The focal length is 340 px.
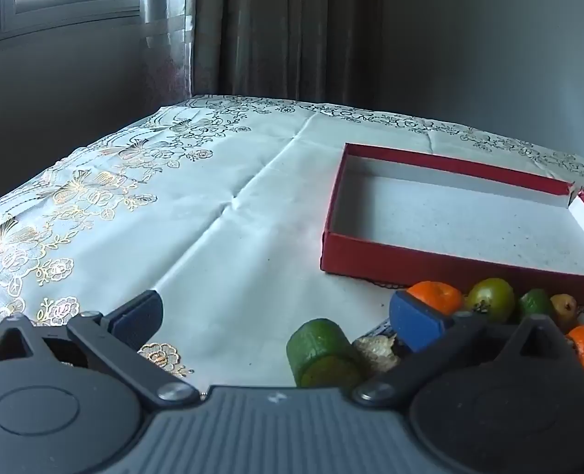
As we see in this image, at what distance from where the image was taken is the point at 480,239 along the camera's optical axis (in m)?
0.284

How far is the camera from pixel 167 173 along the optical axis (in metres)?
0.364

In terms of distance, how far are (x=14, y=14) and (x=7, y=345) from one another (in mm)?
832

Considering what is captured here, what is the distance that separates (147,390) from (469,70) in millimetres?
1285

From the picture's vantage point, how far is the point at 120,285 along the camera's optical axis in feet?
0.712

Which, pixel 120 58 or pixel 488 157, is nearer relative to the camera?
pixel 488 157

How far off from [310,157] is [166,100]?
50.3cm

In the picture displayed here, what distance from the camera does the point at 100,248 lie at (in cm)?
24.7

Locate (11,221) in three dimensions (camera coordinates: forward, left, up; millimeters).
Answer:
(260, 280, 9)

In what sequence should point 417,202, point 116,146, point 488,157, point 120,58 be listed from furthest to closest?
point 120,58 > point 488,157 > point 116,146 > point 417,202

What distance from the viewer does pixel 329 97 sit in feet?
3.863

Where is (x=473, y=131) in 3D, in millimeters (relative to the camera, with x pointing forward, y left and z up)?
(580, -356, 199)

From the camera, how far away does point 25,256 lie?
22.5 centimetres

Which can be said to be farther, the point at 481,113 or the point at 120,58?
the point at 481,113

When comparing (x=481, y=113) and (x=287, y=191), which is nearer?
(x=287, y=191)

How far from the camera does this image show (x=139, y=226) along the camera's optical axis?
276 mm

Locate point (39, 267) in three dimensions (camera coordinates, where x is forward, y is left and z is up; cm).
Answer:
(21.8, 19.8, -2.9)

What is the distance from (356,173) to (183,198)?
19.0cm

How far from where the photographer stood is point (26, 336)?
7.1cm

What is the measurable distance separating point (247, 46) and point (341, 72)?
531 millimetres

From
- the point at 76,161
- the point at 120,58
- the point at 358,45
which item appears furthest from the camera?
the point at 358,45

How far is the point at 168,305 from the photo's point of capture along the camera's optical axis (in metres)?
0.207

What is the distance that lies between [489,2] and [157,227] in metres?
1.231
